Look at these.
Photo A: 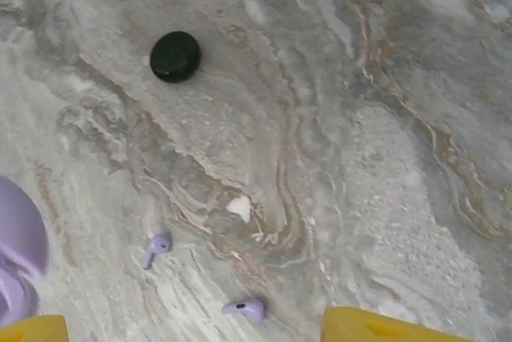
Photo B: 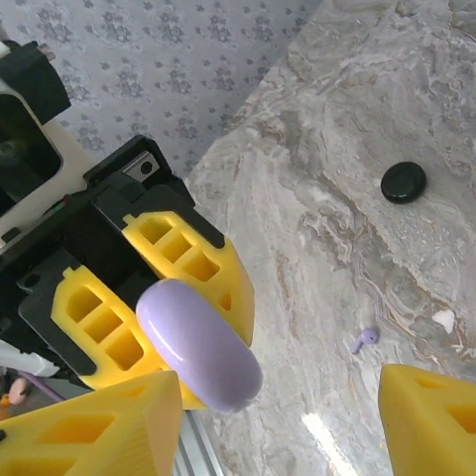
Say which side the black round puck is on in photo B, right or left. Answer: right
